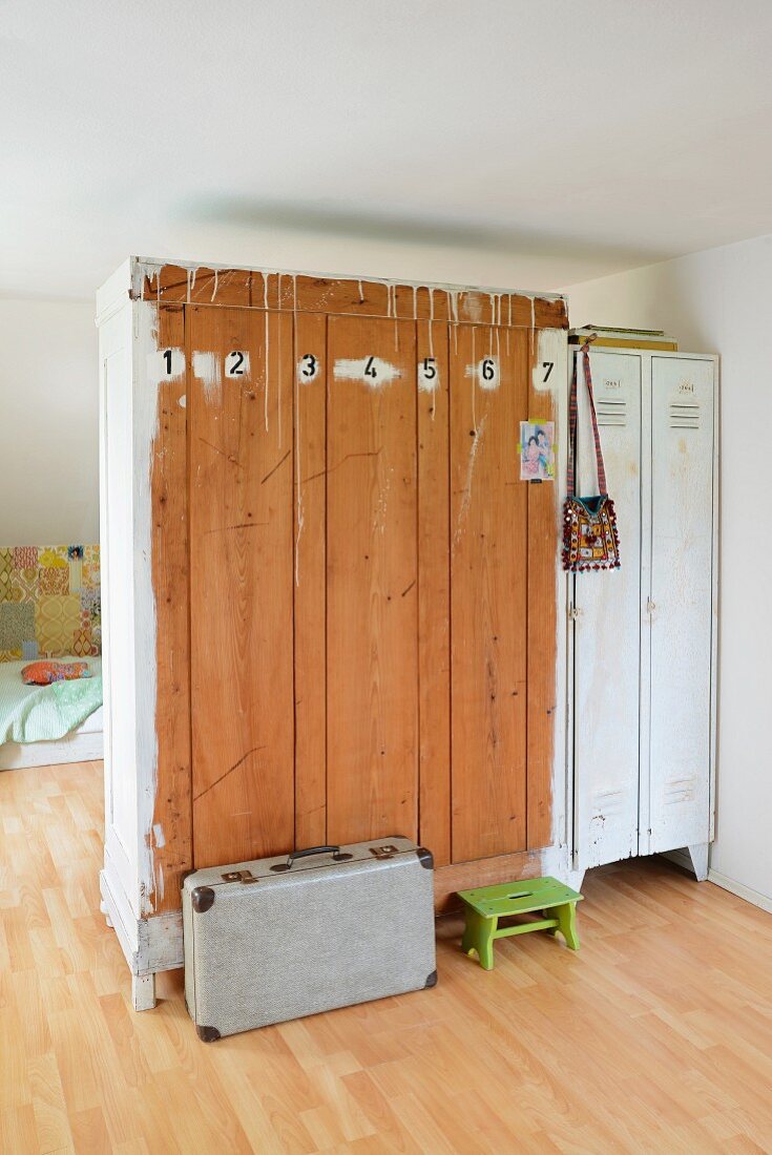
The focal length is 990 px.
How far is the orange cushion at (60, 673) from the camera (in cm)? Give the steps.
Opposite edges: (21, 677), (89, 665)
Physical size ≈ 38.7 cm
Size in pixels = √((89 − 21)² + (677 − 665)²) = 69 px
Depth = focal length × physical size / size in pixels = 990 × 38.7 / 69 = 555.3 cm
